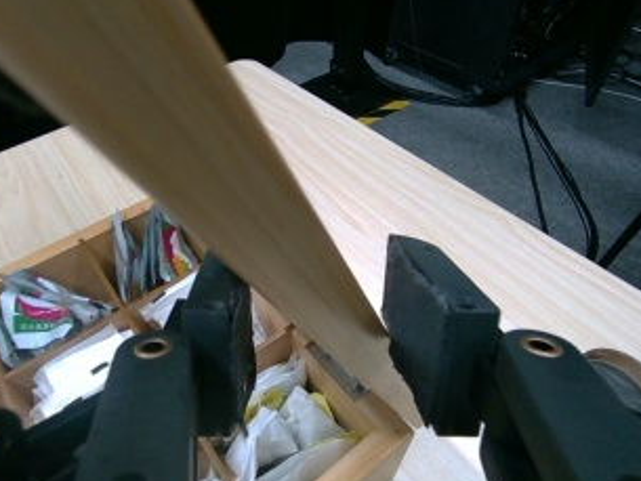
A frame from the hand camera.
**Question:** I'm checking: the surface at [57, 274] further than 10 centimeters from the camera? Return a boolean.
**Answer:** True

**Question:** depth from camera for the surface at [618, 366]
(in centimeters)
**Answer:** 32.6 centimeters.

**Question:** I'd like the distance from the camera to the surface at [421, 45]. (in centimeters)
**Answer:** 169.1 centimeters.

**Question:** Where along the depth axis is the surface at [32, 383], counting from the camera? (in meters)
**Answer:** 0.235 meters.

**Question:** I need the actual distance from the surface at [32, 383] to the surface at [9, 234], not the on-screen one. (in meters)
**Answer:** 0.220 meters.

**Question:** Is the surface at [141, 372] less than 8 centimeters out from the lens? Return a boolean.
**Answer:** True

